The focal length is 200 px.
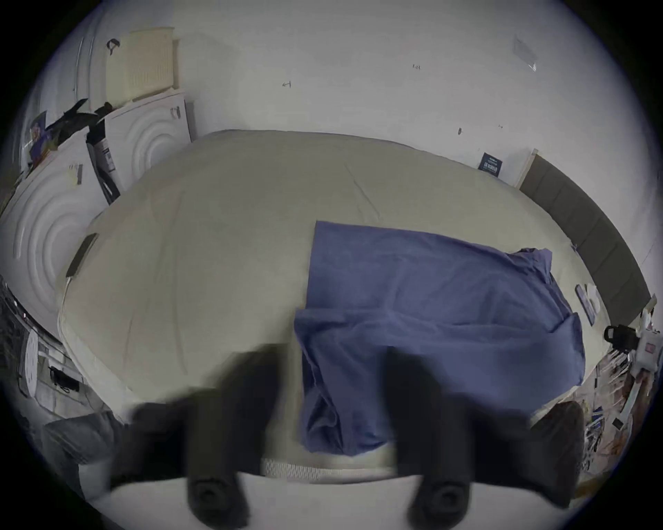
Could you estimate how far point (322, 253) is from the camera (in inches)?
11.29

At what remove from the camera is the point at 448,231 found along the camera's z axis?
0.37 meters

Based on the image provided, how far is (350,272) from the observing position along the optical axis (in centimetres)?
24.1

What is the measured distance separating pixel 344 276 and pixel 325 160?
0.46m

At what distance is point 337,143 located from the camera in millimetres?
710

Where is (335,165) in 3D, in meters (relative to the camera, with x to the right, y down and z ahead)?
(0.011, -0.292, 0.523)

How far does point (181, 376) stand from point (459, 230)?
0.55m

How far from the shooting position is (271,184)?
414 mm

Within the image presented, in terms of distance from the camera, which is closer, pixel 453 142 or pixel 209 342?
pixel 209 342

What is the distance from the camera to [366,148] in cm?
70.5

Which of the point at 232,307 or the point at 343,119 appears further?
the point at 343,119

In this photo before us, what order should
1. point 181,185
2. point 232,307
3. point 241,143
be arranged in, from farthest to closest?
point 241,143 > point 181,185 > point 232,307

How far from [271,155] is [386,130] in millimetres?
692

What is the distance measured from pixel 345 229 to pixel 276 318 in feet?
0.59

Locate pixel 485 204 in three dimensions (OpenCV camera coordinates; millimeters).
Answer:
(523, -209, 513)

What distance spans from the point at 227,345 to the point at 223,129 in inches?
50.06

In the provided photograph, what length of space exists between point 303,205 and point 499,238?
0.50m

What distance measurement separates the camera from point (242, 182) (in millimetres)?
415

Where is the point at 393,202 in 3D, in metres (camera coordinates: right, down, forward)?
(0.139, -0.142, 0.411)

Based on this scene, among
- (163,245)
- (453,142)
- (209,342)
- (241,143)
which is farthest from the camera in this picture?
(453,142)

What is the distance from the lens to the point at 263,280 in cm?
25.4

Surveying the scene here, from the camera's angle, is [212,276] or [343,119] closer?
[212,276]

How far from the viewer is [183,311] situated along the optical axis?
211 mm
